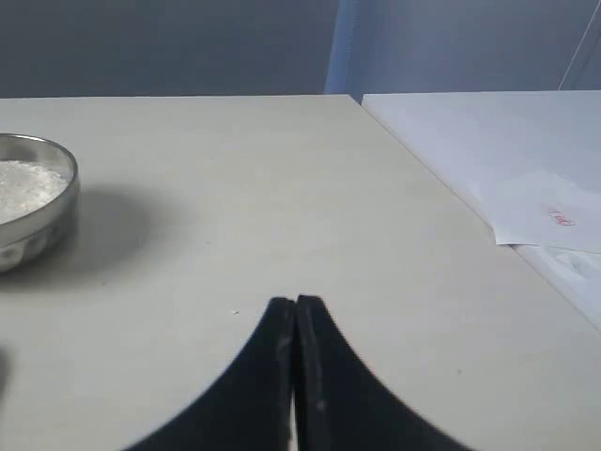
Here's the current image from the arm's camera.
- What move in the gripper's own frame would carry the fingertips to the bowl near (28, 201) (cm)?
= 20.8 left, 5.2 down, 24.4 forward
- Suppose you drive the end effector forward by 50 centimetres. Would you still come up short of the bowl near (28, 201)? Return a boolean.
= false
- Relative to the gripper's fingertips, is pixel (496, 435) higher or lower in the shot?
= lower
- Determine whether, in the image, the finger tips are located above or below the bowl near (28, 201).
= below
